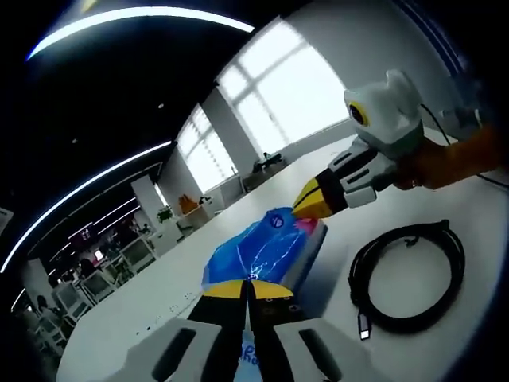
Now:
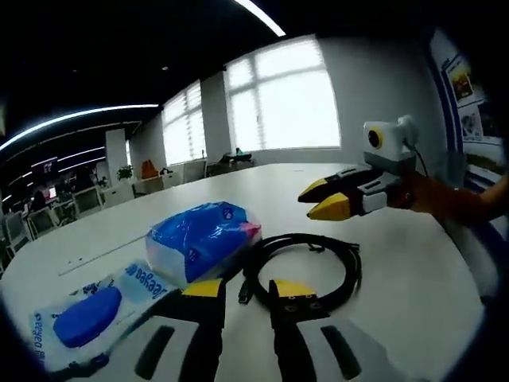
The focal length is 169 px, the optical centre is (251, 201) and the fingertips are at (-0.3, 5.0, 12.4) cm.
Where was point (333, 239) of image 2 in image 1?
[424, 224]
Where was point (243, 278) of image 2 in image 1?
[356, 308]
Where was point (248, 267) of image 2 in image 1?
[354, 293]
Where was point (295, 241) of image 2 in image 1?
[386, 241]
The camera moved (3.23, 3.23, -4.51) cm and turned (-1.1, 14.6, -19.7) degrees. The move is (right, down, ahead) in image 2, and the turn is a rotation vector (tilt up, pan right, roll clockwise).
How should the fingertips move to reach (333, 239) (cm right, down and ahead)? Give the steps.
Same point in image 1: (424, 224)
Lens distortion: too large to triangulate
Depth by eye ≈ 20.7 cm
Right of the camera ≈ 11.2 cm
Down from the camera ≈ 5.2 cm
Offset = (right, down, depth) - fingertips = (11.2, 5.2, 20.7) - (-0.3, 5.0, 12.4) = (11.5, 0.2, 8.3) cm
Between the fingers? no
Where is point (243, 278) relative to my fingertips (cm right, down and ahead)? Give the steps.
Same point in image 1: (356, 308)
Lens distortion: too large to triangulate
Depth by eye ≈ 17.5 cm
Right of the camera ≈ -0.9 cm
Down from the camera ≈ 8.7 cm
Offset = (right, down, depth) - fingertips = (-0.9, 8.7, 17.5) - (-0.3, 5.0, 12.4) = (-0.6, 3.7, 5.1) cm
Between the fingers? no
